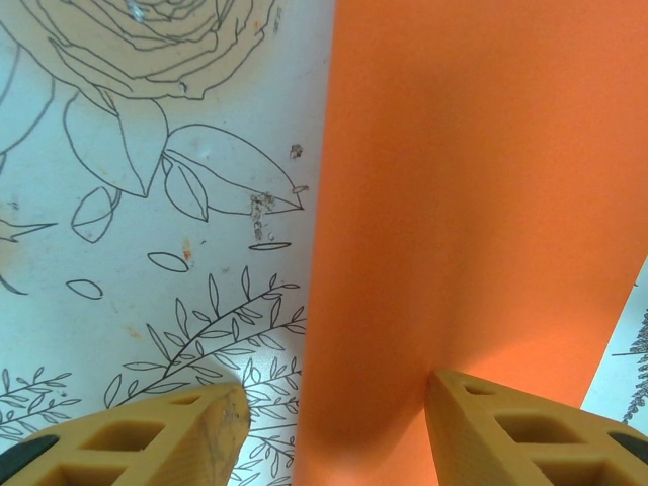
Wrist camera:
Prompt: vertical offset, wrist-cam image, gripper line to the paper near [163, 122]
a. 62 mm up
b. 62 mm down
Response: a

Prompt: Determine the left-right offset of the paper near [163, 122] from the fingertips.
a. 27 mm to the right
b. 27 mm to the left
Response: b

